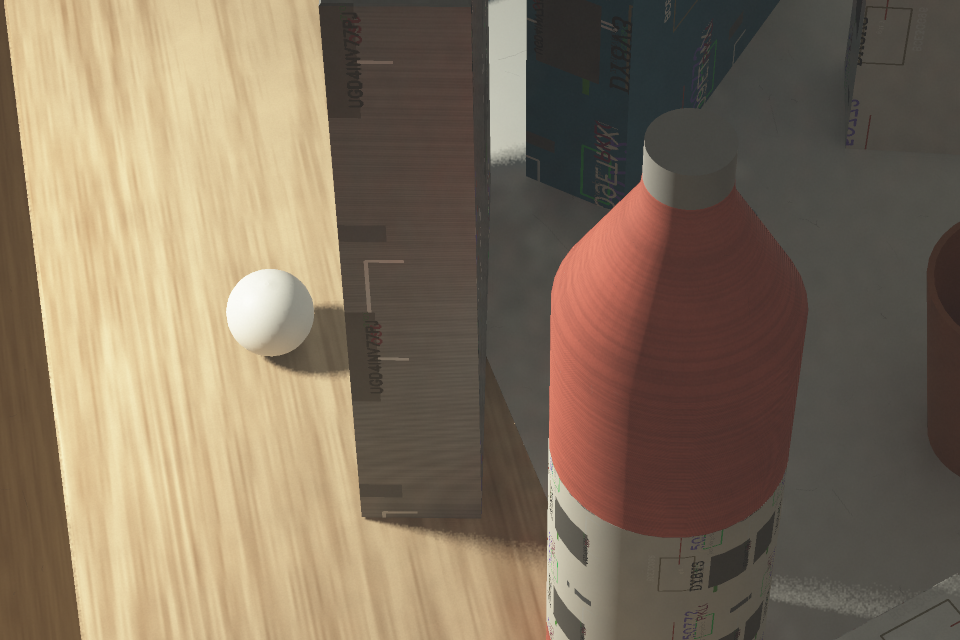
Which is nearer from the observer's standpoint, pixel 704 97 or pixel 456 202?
pixel 456 202

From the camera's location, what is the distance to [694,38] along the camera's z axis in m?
1.180

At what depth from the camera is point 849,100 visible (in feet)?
3.957

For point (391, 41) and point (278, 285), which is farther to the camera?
point (278, 285)

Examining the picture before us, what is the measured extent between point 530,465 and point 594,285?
281mm

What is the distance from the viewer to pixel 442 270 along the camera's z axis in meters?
0.951

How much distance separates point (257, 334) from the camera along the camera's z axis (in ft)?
3.644

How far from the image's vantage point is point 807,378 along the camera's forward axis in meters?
1.124

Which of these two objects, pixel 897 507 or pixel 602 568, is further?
pixel 897 507

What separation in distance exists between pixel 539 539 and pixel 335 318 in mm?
156

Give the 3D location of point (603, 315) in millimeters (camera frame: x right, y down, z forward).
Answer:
(41, -1, 822)

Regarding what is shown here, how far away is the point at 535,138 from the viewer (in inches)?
46.55

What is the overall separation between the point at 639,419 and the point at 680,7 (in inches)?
14.21

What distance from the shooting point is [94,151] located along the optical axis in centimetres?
122.2

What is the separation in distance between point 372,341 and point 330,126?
12.2 centimetres

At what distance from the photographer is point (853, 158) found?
1.212 metres

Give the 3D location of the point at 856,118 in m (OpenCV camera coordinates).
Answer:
(0.182, -0.097, 1.199)
